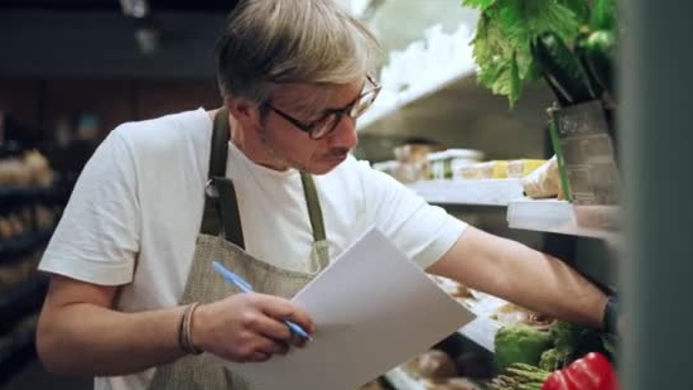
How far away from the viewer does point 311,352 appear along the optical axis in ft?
4.26

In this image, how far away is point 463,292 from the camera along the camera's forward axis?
2137mm

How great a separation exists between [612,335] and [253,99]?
28.8 inches

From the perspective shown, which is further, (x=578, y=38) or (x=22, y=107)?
(x=22, y=107)

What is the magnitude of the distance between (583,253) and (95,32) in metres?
8.69

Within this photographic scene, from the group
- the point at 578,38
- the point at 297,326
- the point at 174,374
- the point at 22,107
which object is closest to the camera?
the point at 578,38

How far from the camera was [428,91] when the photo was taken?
211cm

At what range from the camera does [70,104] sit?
30.5ft

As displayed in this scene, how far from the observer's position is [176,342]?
1299 millimetres

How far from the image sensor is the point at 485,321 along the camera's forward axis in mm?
1720

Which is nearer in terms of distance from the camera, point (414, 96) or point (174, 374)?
point (174, 374)

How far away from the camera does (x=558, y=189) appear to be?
138 centimetres

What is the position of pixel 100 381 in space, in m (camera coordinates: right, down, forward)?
(-0.50, 0.38, 1.61)

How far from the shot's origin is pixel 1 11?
30.5 feet

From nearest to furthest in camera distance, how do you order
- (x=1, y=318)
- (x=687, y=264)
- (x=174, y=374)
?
(x=687, y=264) < (x=174, y=374) < (x=1, y=318)

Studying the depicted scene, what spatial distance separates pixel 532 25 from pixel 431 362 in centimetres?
142

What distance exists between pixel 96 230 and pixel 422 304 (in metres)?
0.58

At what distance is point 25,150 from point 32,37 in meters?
1.95

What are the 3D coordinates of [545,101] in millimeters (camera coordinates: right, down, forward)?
(438, -205, 1748)

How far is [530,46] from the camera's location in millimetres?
1121

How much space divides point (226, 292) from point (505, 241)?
1.91ft

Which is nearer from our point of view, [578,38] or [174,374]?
[578,38]

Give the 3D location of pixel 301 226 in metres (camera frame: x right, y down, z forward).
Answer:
(-0.09, 0.06, 1.60)
